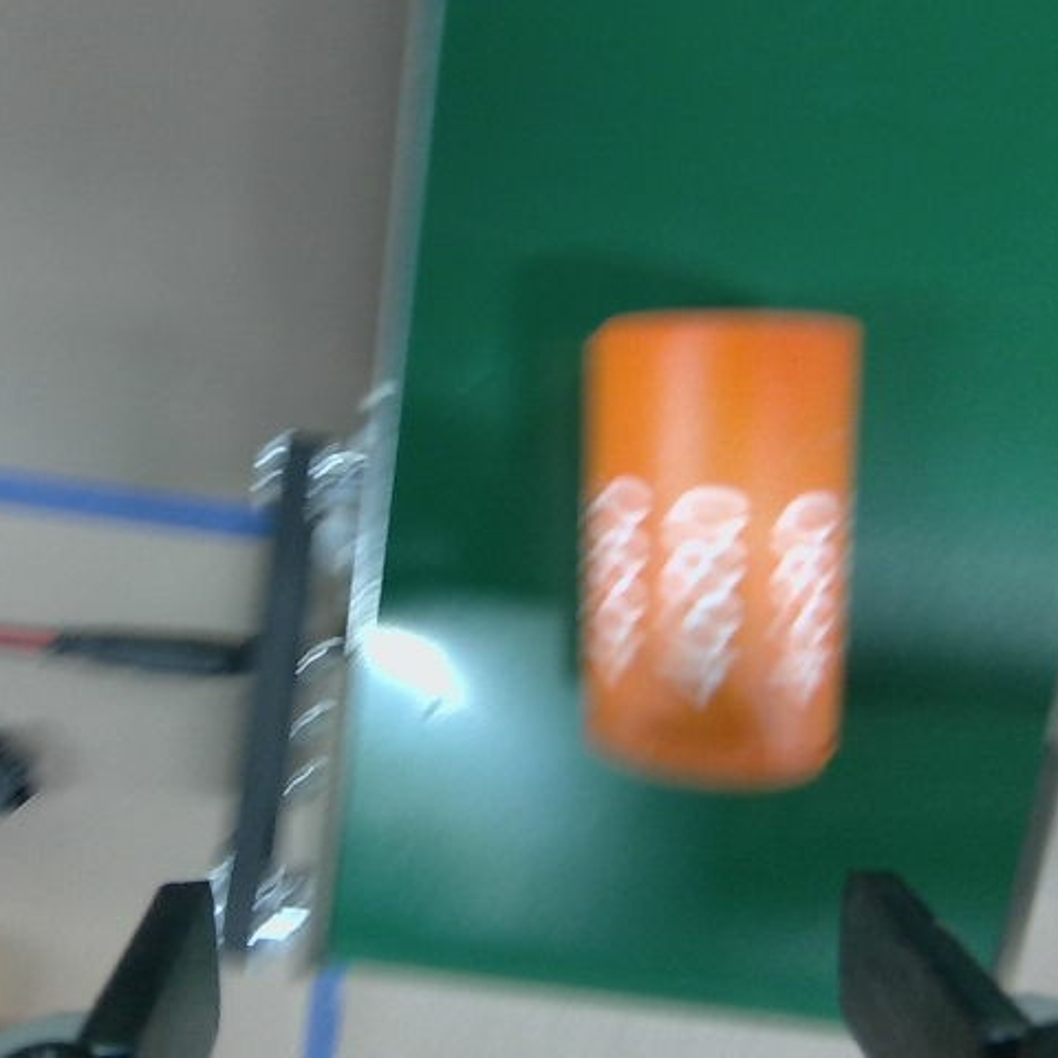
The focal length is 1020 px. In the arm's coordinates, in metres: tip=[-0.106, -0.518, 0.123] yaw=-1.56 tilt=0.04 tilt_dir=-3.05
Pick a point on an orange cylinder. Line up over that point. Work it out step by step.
Orange cylinder: pixel (721, 413)
Spot straight below the gripper: (497, 761)
Gap right in the image ≈ 0.039 m
Gap up in the image ≈ 0.076 m
Image right, in the arm's axes = (cos(yaw), sin(yaw)) = (cos(-1.56), sin(-1.56)) = (0.011, -1.000)
Image up, in the arm's axes = (-sin(yaw), cos(yaw)) = (1.000, 0.011)
Move = gap right · image right + gap up · image up = 0.039 · (0.011, -1.000) + 0.076 · (1.000, 0.011) = (0.076, -0.038) m
Goal = tip + move = (-0.106, -0.518) + (0.076, -0.038) = (-0.030, -0.556) m
Distance to move = √(0.076² + (-0.038)²) = 0.085 m
Already lined up (within 0.02 m)? 0.085 ≥ 0.02, so no
